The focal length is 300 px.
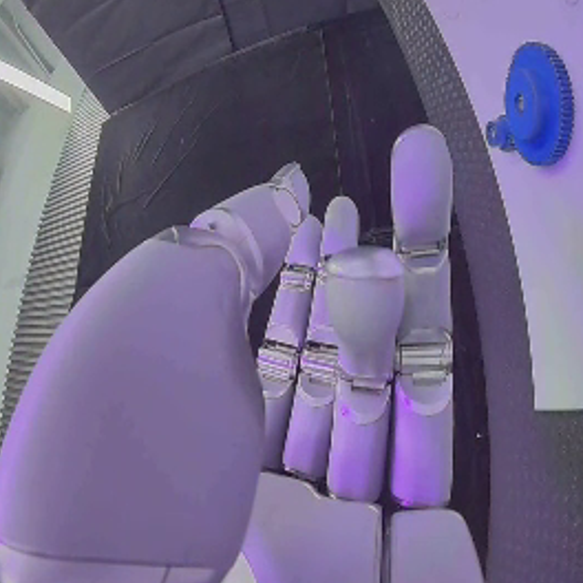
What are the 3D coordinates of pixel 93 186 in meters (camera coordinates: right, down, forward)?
(-0.896, -0.403, 1.151)

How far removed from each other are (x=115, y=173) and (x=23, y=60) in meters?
2.027

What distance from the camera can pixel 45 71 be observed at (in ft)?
5.533

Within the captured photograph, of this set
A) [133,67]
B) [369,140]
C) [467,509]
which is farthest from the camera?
[133,67]

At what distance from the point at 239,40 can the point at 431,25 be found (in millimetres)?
1133

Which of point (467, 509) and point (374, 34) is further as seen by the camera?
point (374, 34)

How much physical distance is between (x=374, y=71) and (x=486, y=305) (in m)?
0.910

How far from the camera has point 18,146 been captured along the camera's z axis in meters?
1.493

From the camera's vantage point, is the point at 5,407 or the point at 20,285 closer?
the point at 5,407

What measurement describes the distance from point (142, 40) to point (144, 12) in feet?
0.400

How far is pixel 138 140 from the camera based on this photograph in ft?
3.780

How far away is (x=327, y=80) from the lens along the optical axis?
3.142 feet

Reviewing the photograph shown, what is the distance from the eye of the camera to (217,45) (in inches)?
44.08

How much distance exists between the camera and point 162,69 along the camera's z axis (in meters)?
1.178

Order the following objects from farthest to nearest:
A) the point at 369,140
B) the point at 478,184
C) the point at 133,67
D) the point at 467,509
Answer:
the point at 133,67
the point at 369,140
the point at 467,509
the point at 478,184

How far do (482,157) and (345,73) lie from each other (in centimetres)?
88.9

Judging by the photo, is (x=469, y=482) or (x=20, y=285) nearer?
(x=469, y=482)

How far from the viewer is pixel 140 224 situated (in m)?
0.998

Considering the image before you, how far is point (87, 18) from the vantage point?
90.1 centimetres

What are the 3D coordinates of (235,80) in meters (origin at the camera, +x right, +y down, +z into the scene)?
(-0.199, -0.681, 1.084)

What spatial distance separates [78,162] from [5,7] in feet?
6.849

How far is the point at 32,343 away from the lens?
993 mm

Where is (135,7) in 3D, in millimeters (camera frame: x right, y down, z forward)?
(-592, -969, 925)
